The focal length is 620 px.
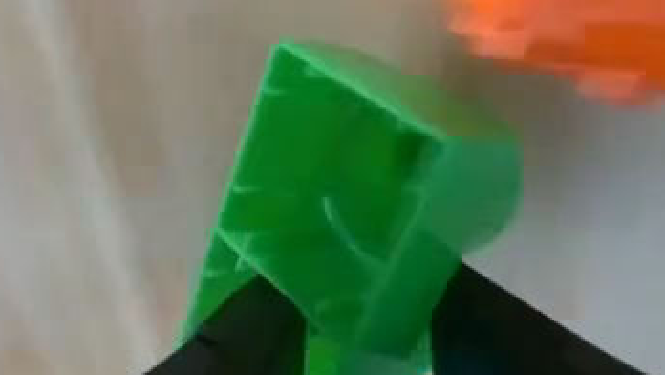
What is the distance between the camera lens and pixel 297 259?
89mm

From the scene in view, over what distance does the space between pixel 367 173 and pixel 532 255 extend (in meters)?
0.051

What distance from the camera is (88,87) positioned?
111 mm

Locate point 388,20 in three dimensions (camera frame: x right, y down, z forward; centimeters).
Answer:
(1.0, -2.9, 10.8)

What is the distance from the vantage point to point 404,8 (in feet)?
0.350

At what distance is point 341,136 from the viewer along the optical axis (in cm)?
9.6

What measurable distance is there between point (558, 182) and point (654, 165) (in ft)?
0.060

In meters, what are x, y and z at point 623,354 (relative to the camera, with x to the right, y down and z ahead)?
(0.063, 0.036, 0.136)

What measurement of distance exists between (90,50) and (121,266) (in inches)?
1.74

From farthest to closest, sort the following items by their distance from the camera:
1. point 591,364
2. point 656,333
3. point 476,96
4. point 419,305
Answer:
point 656,333 → point 476,96 → point 419,305 → point 591,364

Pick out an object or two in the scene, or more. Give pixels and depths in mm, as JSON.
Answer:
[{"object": "bright green block", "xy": [346, 203], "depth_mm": 93}]

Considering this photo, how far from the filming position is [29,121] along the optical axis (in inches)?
4.48

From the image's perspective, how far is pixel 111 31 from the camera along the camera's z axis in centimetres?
10.7

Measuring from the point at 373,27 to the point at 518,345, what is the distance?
0.060 m

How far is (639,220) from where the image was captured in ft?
0.406

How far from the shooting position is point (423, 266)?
0.280 feet

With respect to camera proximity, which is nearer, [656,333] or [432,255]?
[432,255]

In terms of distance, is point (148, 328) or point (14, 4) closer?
point (14, 4)
